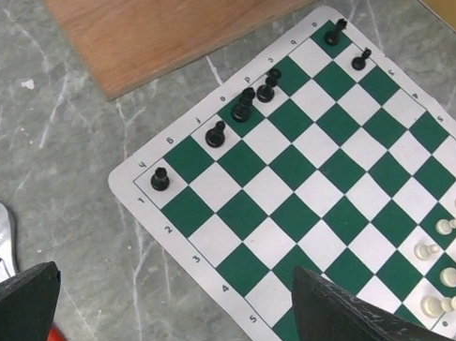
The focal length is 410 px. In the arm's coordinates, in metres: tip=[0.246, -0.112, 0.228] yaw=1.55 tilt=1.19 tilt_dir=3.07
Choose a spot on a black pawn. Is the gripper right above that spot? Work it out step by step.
Black pawn: at (266, 89)
Where the gripper would land: (151, 318)
Error right in the image ≈ 0.107 m
Error up in the image ≈ 0.227 m
Image right, in the arm's axes = (cos(yaw), sin(yaw)) = (cos(1.55), sin(1.55)) = (0.021, 1.000)
Image up, in the arm's axes = (-sin(yaw), cos(yaw)) = (-1.000, 0.021)
Move = error right × image right + error up × image up = 0.107 × (0.021, 1.000) + 0.227 × (-1.000, 0.021) = (-0.225, 0.112) m
Goal = tip + move = (0.246, -0.112) + (-0.225, 0.112) = (0.021, 0.000) m
Distance to move = √((-0.225)² + 0.112²) = 0.251 m
Lined up (within 0.02 m)? 0.251 ≥ 0.02, so no
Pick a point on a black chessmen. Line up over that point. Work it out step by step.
Black chessmen: at (242, 108)
Where the gripper would land: (151, 318)
Error right in the image ≈ 0.081 m
Error up in the image ≈ 0.203 m
Image right, in the arm's axes = (cos(yaw), sin(yaw)) = (cos(1.55), sin(1.55)) = (0.021, 1.000)
Image up, in the arm's axes = (-sin(yaw), cos(yaw)) = (-1.000, 0.021)
Move = error right × image right + error up × image up = 0.081 × (0.021, 1.000) + 0.203 × (-1.000, 0.021) = (-0.201, 0.085) m
Goal = tip + move = (0.246, -0.112) + (-0.201, 0.085) = (0.045, -0.027) m
Distance to move = √((-0.201)² + 0.085²) = 0.218 m
Lined up before the move (within 0.02 m)? 0.218 ≥ 0.02, so no
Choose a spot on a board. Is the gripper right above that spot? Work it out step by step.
Board: at (325, 189)
Where the gripper would land: (151, 318)
Error right in the image ≈ 0.167 m
Error up in the image ≈ 0.128 m
Image right, in the arm's axes = (cos(yaw), sin(yaw)) = (cos(1.55), sin(1.55)) = (0.021, 1.000)
Image up, in the arm's axes = (-sin(yaw), cos(yaw)) = (-1.000, 0.021)
Move = error right × image right + error up × image up = 0.167 × (0.021, 1.000) + 0.128 × (-1.000, 0.021) = (-0.124, 0.170) m
Goal = tip + move = (0.246, -0.112) + (-0.124, 0.170) = (0.122, 0.058) m
Distance to move = √((-0.124)² + 0.170²) = 0.210 m
Lined up (within 0.02 m)? 0.210 ≥ 0.02, so no
